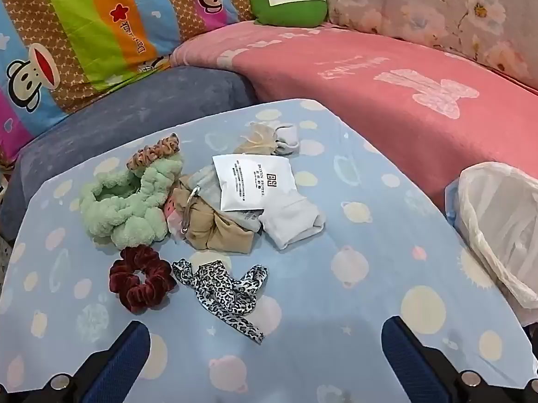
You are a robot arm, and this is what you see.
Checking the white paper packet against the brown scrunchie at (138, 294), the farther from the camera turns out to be the white paper packet.
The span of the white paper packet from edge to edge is 7 cm.
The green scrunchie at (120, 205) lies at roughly 30 cm from the camera.
